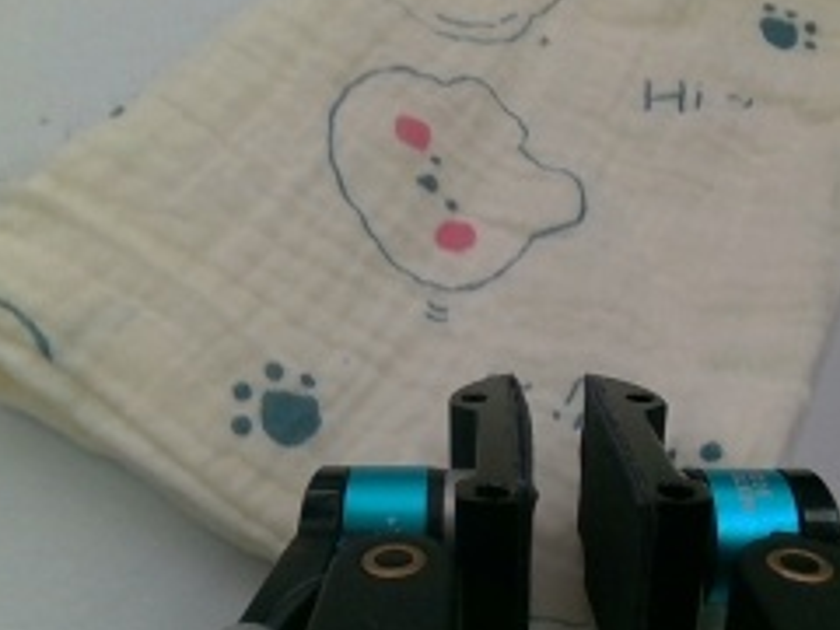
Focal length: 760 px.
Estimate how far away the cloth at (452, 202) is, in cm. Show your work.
True span ≈ 13.8 cm
Endpoints: (180, 68), (811, 379)
Apparent span = sqrt((811 - 180)^2 + (379 - 68)^2) = 703 px
Distance from the camera = focal length * true span / apparent span = 760 * 13.8 / 703 = 14.9 cm
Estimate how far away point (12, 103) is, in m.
0.18
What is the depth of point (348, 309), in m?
0.14
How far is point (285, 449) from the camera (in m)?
0.11
